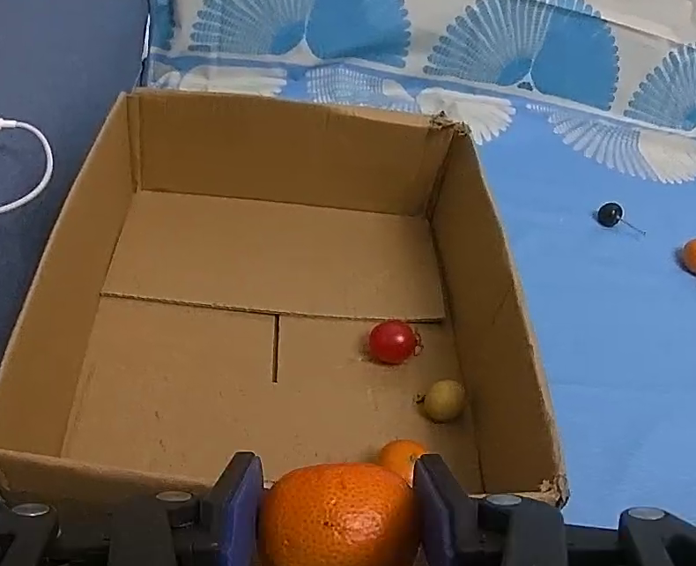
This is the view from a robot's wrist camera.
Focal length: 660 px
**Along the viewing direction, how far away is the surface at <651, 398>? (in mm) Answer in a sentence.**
Measured from the camera, the surface at <651, 398> is 507 millimetres away.

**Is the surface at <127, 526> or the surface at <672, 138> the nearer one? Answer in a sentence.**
Of the surface at <127, 526> and the surface at <672, 138>, the shallower in depth is the surface at <127, 526>.

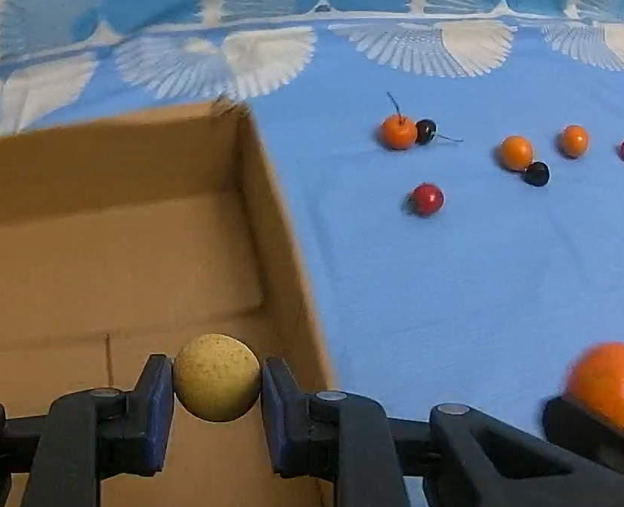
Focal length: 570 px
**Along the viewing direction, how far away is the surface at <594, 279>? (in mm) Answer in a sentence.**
Measured from the camera, the surface at <594, 279> is 513 millimetres away.

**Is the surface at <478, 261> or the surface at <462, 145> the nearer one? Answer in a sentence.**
Of the surface at <478, 261> and the surface at <462, 145>, the shallower in depth is the surface at <478, 261>.

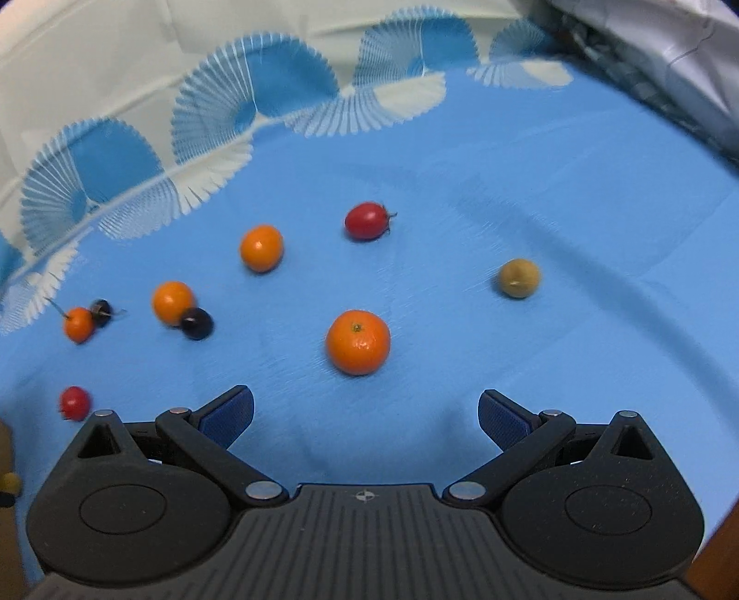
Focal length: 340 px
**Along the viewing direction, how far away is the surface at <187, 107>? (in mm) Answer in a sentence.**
Measured from the camera, the surface at <187, 107> is 388 millimetres away.

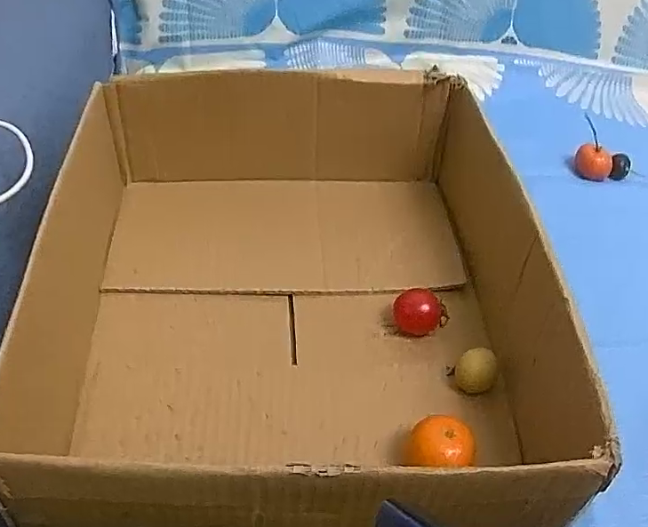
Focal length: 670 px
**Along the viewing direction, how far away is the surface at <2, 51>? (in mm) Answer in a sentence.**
Measured from the camera, the surface at <2, 51> is 495 millimetres away.

